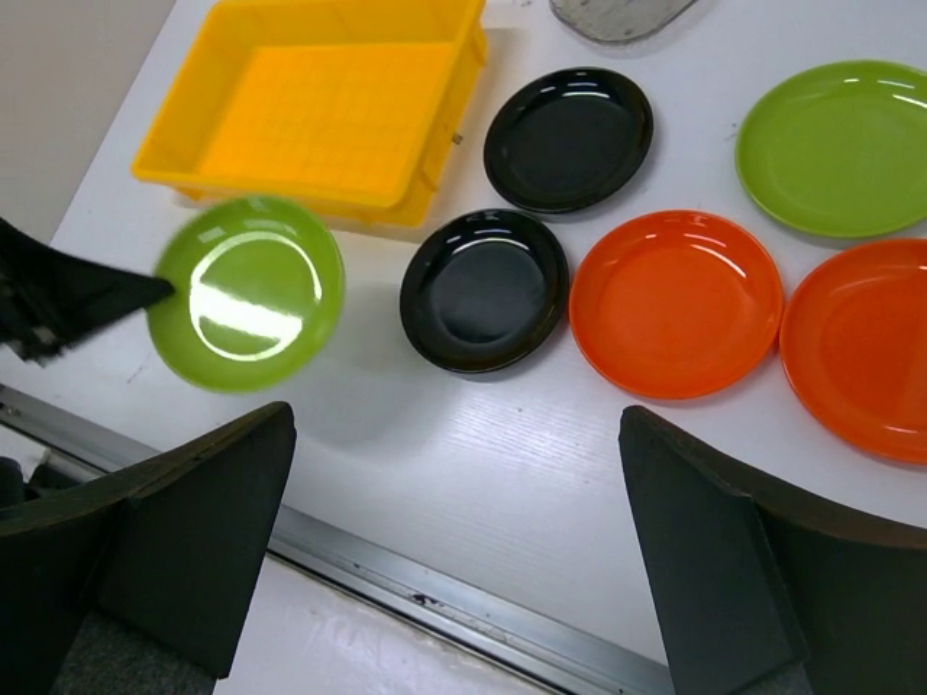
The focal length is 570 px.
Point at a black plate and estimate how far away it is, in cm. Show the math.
Location: (568, 141)
Edges: (490, 179), (646, 101)
Apparent size = sqrt((646 - 490)^2 + (179 - 101)^2) = 174 px
Real size ≈ 14.9 cm
Depth = focal length * real size / apparent size = 570 * 14.9 / 174 = 48.8 cm
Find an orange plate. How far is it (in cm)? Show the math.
Location: (677, 296)
Edges: (569, 304), (782, 304)
Apparent size = 782 - 569 = 213 px
Real size ≈ 15.2 cm
Depth = focal length * real size / apparent size = 570 * 15.2 / 213 = 40.7 cm
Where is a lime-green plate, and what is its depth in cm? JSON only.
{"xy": [832, 145], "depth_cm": 42.8}
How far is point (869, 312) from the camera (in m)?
0.384
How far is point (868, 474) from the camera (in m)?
0.359
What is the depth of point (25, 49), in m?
0.688
